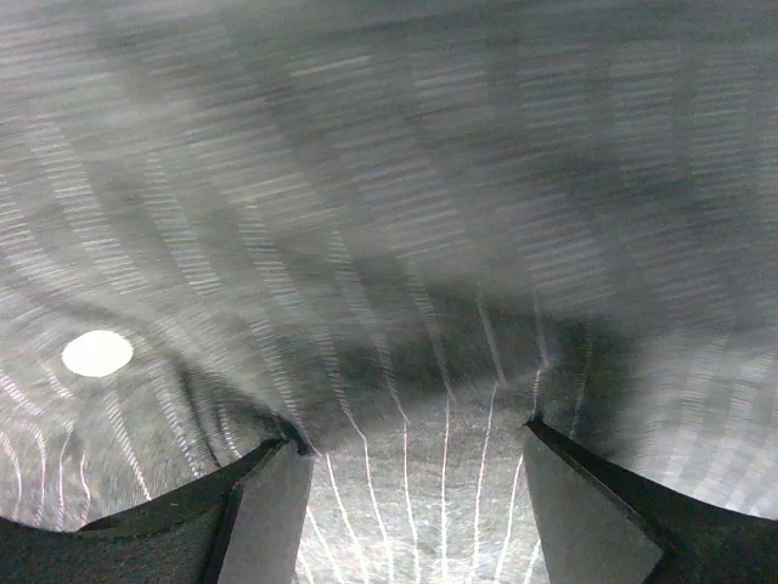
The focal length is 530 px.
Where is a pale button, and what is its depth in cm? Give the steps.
Pixel: (97, 353)
Edge pixels: (62, 353), (133, 353)
Size in the image = 133 - 62 = 71 px
Actual size ≈ 1.5 cm
Depth = focal length × actual size / size in the image = 530 × 1.5 / 71 = 11.2 cm
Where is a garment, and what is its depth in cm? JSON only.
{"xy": [438, 219], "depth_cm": 9.6}
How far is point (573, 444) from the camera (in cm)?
11.4
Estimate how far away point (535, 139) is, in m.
0.09
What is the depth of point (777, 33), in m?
0.08
